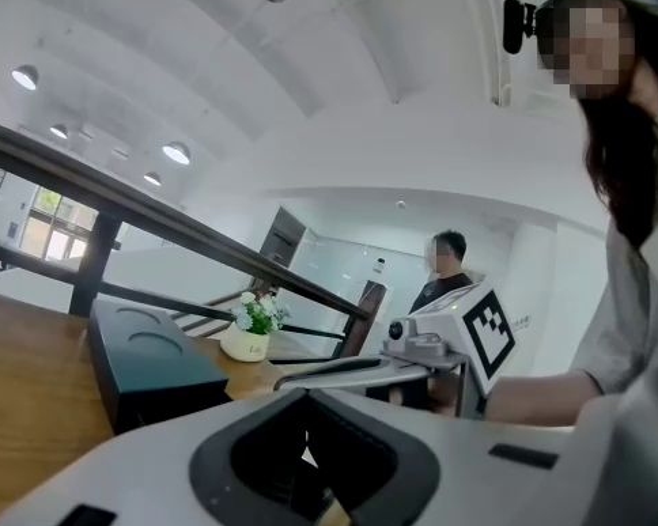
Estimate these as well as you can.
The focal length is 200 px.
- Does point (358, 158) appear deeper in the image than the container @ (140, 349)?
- Yes
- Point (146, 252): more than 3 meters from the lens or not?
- No
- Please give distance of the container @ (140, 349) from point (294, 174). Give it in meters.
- 2.87 meters
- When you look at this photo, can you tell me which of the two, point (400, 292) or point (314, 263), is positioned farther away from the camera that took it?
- Point (314, 263)
